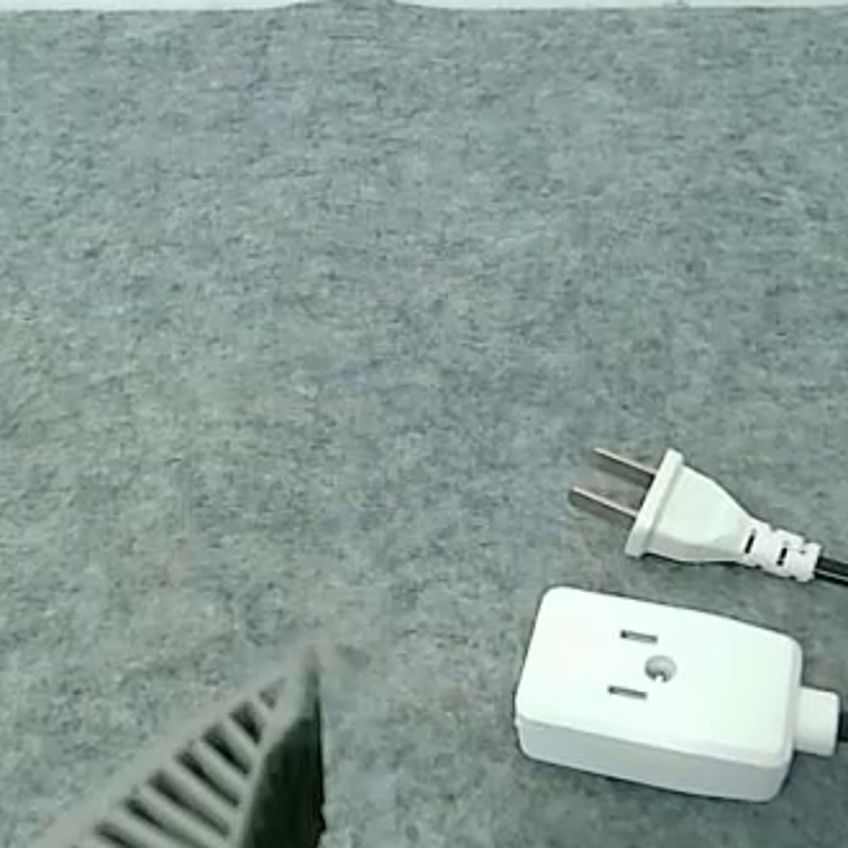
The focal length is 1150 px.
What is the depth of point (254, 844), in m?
0.097
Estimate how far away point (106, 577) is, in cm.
25.9
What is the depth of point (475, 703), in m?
0.236
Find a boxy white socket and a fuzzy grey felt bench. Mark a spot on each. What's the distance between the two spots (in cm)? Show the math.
Boxy white socket: at (667, 693), depth ≈ 21.4 cm
Fuzzy grey felt bench: at (11, 334), depth ≈ 30.8 cm
Difference across the image ≈ 17.5 cm
Depth difference = 30.8 - 21.4 = 9.4 cm
Total distance = √(difference across the image² + depth difference²) = √(17.5² + 9.4²) = 19.9 cm
